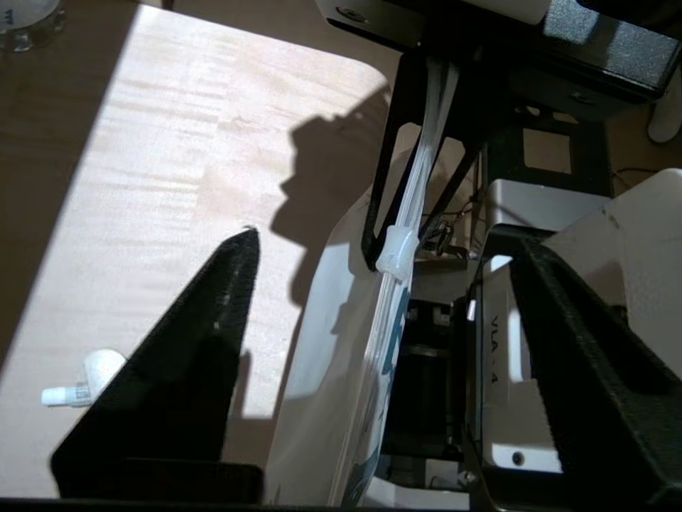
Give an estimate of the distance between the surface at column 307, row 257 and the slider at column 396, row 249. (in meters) 0.203 m
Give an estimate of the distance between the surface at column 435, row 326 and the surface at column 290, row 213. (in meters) 0.645 m
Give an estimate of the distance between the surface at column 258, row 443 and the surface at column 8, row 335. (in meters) 0.152 m
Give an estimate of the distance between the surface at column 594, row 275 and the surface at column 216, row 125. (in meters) 0.273 m
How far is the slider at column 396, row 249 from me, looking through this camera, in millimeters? 111 mm
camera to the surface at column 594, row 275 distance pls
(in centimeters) 29.1 cm
